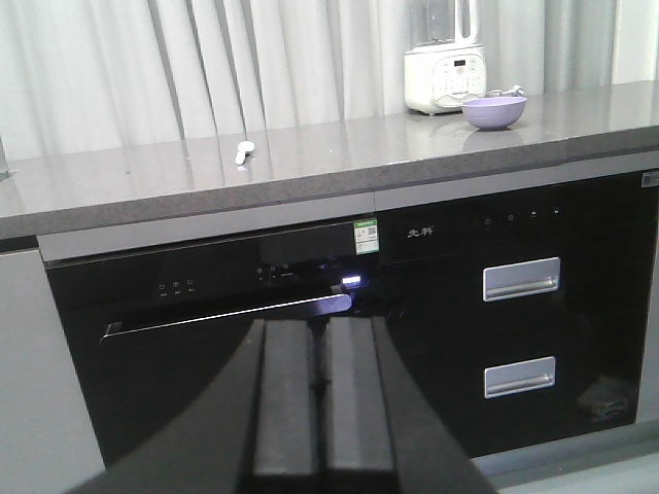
Quick one: the spot at pixel (234, 23) nearer the lens than the spot at pixel (567, 425)?
(1) No
(2) Yes
-> (1)
Could you check which is nearer to the camera, the spot at pixel (44, 148) or the spot at pixel (158, 384)?
(1) the spot at pixel (158, 384)
(2) the spot at pixel (44, 148)
-> (1)
how far is the spot at pixel (287, 46) from the spot at pixel (89, 309) in real life
(1) 0.92 m
(2) 0.26 m
(3) 0.49 m
-> (1)
How far is the spot at pixel (89, 309) from where the picture was taken?
(1) 0.56 m
(2) 0.92 m
(3) 0.33 m
-> (2)
What is the distance between the camera and the spot at pixel (287, 46)?
(1) 0.92 m
(2) 1.47 m
-> (2)
